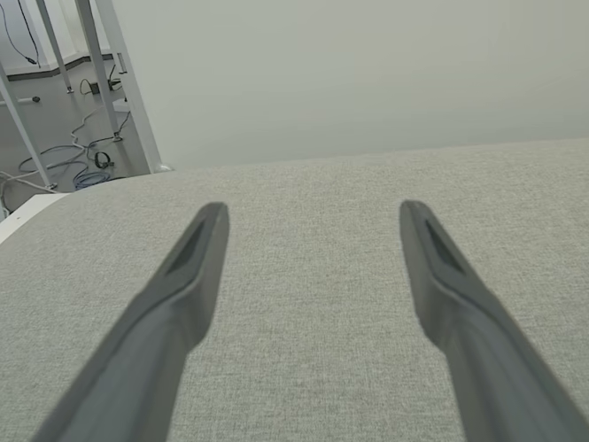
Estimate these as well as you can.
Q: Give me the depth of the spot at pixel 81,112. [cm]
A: The depth is 210cm.
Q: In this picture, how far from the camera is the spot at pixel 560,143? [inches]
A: The camera is 18in from the spot at pixel 560,143.
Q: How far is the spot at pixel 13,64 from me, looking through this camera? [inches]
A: About 93in from the camera.
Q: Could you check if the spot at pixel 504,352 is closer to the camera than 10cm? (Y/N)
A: Y.
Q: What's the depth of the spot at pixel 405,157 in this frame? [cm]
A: It's about 47cm away.
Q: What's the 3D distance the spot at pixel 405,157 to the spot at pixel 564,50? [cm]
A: Roughly 34cm.
